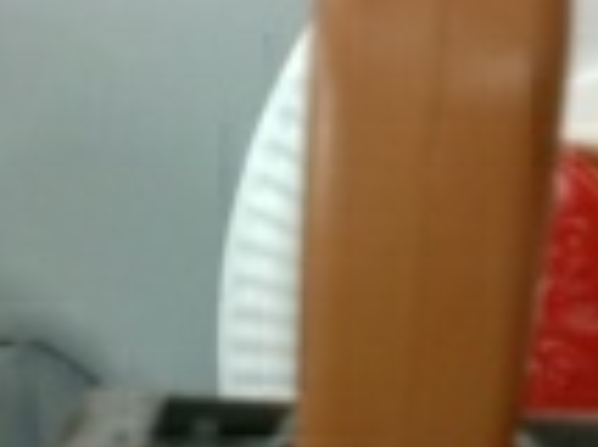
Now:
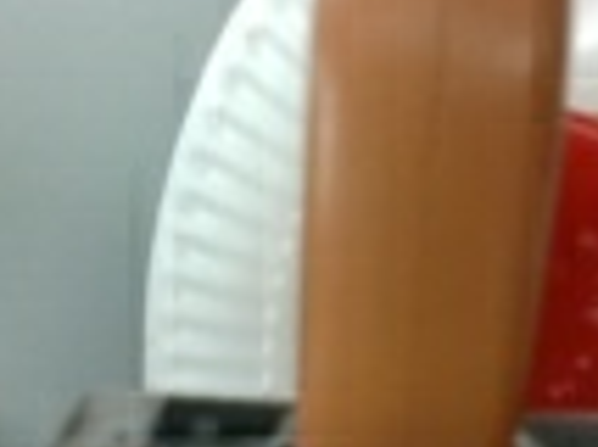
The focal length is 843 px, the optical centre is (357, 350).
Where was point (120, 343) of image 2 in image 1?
[203, 291]
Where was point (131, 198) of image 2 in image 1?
[218, 169]
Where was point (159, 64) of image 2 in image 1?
[247, 56]
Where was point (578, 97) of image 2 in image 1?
[580, 121]
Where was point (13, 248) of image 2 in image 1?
[122, 203]
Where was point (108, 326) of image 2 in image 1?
[195, 276]
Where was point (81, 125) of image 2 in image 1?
[181, 103]
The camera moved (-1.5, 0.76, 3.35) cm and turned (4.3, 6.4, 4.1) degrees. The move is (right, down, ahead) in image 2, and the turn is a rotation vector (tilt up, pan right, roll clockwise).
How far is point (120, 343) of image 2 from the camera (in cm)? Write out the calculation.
In image 1: (203, 291)
Lens distortion: small
Without the rotation = (203, 291) rotated by (-4.3, -6.4, -4.1) degrees = (102, 368)
Parallax in y = 368 - 343 = 25 px
Pixels from centre = 368 - 350 = 18 px
Depth = (focal length · move down - pixels from centre · move ahead) / parallax = (843 · 0.76 - 18 · 3.35) / 25 = (640.68 - 60.3) / 25 = 580.38 / 25 = 23.2 cm
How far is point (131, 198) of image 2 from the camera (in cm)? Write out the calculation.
In image 1: (218, 169)
Lens distortion: small
Without the rotation = (218, 169) rotated by (-4.3, -6.4, -4.1) degrees = (111, 244)
Parallax in y = 244 - 198 = 46 px
Pixels from centre = 244 - 350 = -106 px
Depth = (focal length · move down - pixels from centre · move ahead) / parallax = (843 · 0.76 - (-106) · 3.35) / 46 = (640.68 - (-355.1)) / 46 = 995.78 / 46 = 21.6 cm
